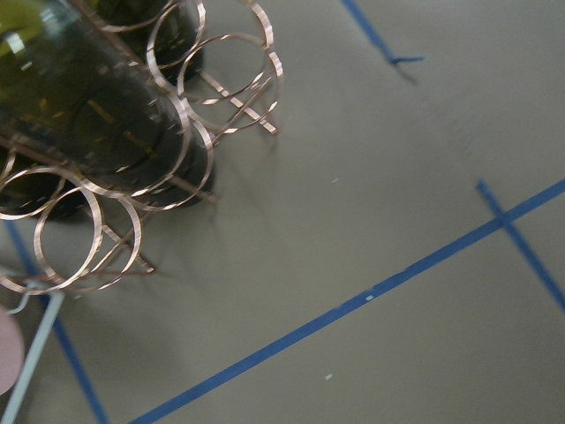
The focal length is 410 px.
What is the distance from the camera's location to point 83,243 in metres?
0.377

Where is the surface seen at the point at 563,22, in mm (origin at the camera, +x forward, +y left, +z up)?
(388, -267, 183)

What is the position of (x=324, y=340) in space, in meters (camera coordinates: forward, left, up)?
(0.351, -0.035, -0.108)

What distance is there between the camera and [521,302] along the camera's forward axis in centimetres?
34.7

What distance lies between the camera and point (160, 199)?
0.326 metres

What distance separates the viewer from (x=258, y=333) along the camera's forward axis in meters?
0.355

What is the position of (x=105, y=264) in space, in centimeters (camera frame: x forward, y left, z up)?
(37.2, 16.1, -4.5)

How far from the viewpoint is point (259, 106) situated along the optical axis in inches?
15.35

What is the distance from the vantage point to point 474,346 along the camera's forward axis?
0.343 metres

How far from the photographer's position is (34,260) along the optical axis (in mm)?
377

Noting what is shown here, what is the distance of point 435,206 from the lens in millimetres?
366

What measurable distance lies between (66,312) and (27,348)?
46mm

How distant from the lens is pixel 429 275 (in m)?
0.356

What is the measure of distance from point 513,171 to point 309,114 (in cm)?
19.1

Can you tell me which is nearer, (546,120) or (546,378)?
(546,378)

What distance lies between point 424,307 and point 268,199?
6.49 inches

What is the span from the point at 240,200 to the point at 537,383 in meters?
0.293

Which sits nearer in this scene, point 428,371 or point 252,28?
point 428,371

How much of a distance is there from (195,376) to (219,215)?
0.141 meters

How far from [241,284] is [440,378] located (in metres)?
0.184
